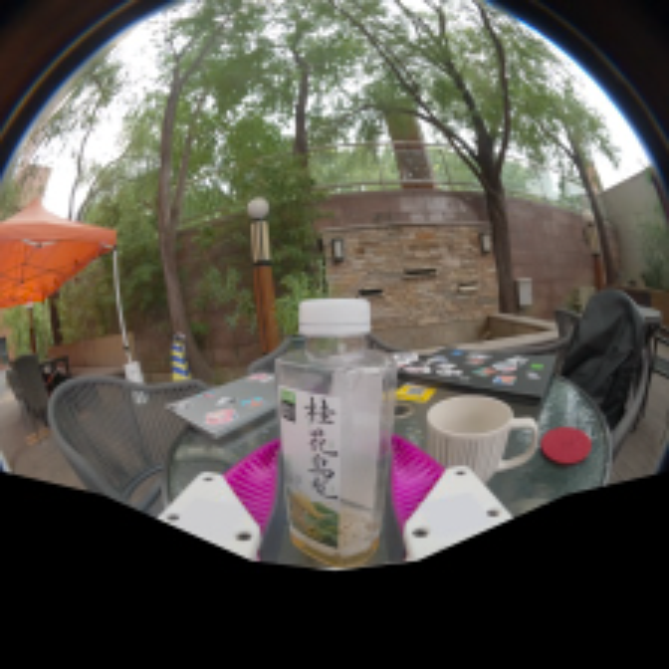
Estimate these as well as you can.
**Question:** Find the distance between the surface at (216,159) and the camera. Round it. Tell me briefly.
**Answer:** Roughly 2.5m.

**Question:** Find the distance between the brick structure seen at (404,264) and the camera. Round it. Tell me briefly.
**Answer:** Roughly 3.2m.

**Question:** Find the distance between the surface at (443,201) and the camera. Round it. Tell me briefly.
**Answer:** Roughly 3.1m.

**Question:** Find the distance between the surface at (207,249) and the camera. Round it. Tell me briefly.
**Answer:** Roughly 2.7m.

